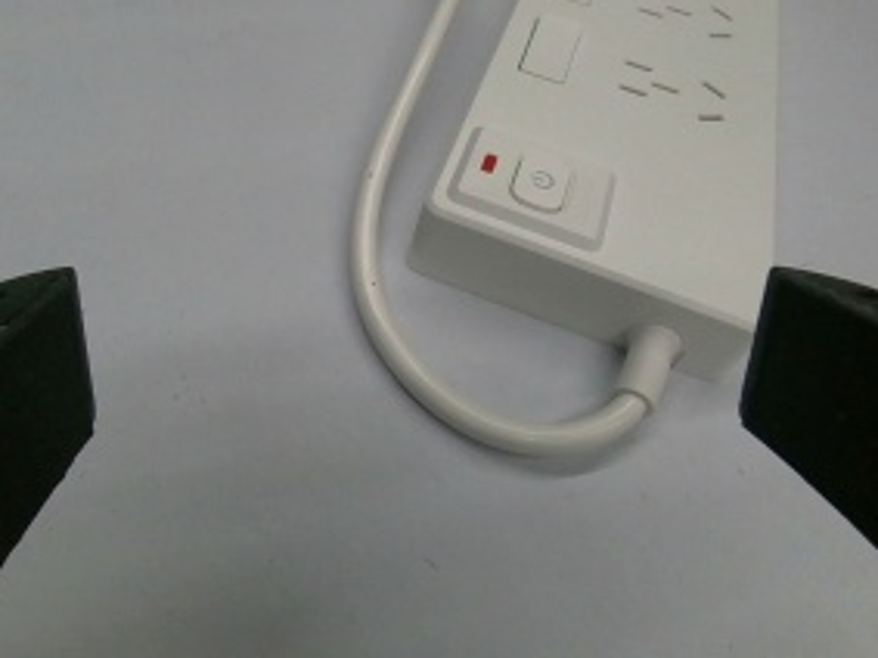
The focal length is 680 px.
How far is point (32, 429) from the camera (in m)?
0.076
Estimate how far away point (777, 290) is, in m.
0.088
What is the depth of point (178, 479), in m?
0.144
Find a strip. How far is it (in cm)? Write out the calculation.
Pixel: (631, 116)
Endpoints: (495, 61), (773, 160)
Size in pixels = √((773 - 495)² + (160 - 61)²) = 295 px
Real size ≈ 8.3 cm
Depth = focal length × real size / size in pixels = 680 × 8.3 / 295 = 19.1 cm
